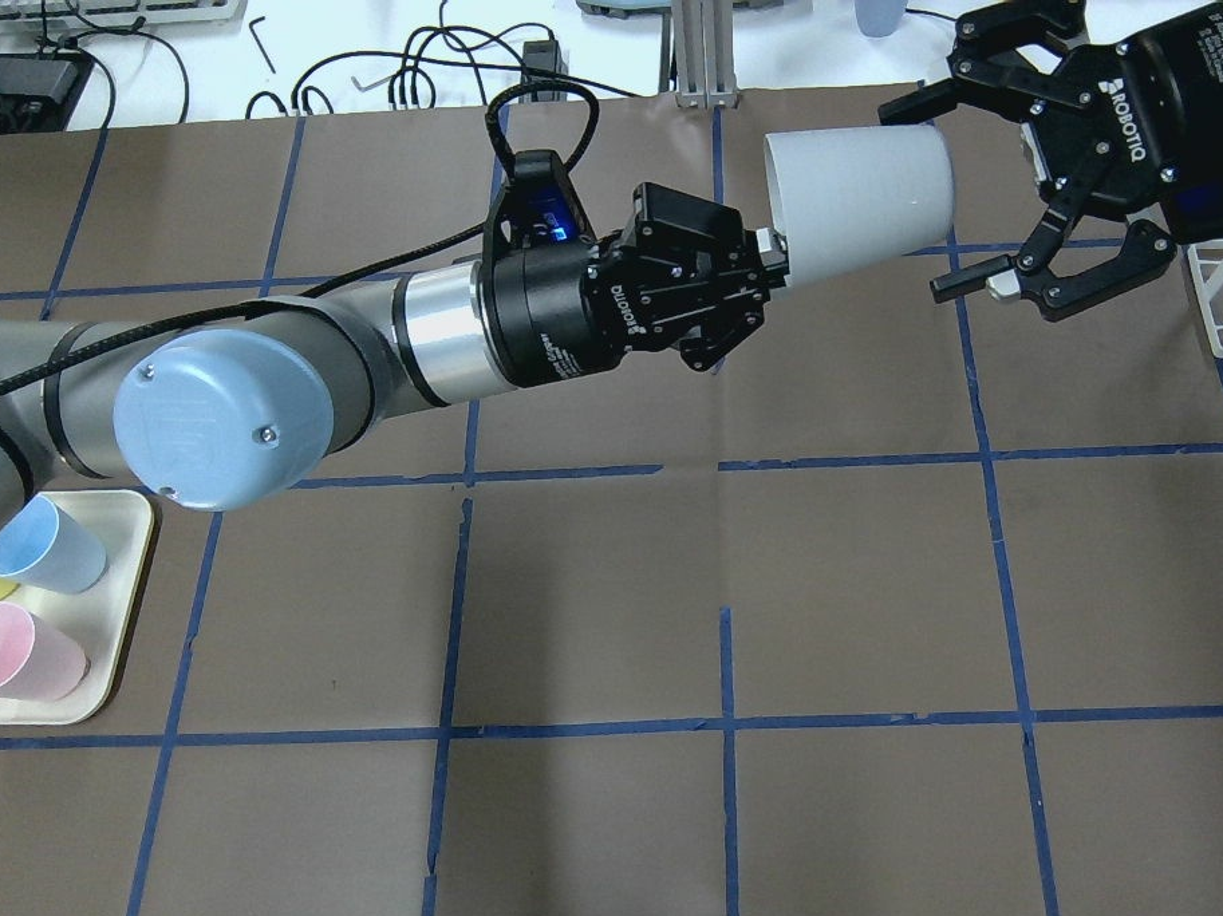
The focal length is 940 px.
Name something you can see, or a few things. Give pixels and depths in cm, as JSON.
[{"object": "aluminium frame post", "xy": [703, 30], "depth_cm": 97.3}, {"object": "cream plastic tray", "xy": [101, 618], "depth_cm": 85.1}, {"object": "blue cup on desk", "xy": [875, 18], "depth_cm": 118.0}, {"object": "blue plastic cup", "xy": [50, 551], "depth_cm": 80.6}]
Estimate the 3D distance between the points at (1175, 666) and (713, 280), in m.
0.56
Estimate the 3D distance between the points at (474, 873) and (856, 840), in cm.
30.6
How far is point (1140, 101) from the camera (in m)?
0.42
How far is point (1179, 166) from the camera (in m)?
0.41
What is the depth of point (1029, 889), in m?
0.72
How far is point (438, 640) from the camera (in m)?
0.83
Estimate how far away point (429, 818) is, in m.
0.77
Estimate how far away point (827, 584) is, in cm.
83.3
